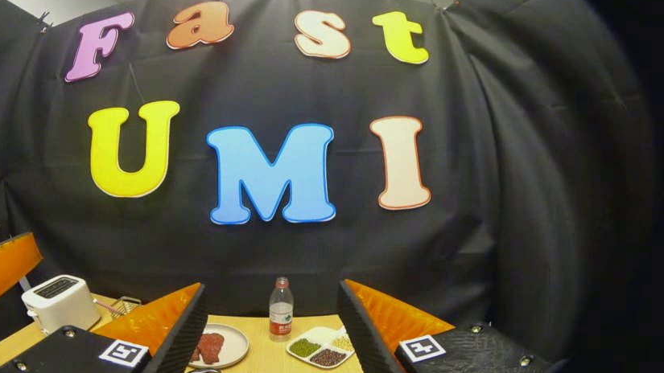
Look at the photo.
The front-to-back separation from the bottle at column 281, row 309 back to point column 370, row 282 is 160 mm.
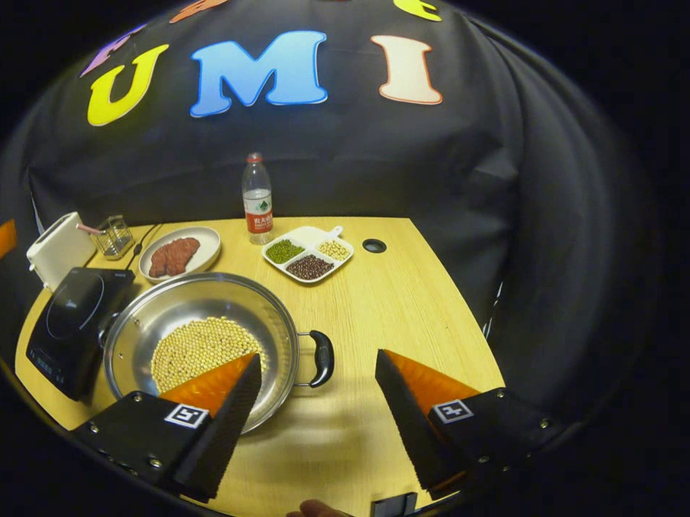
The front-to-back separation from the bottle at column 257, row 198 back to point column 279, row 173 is 83 mm.
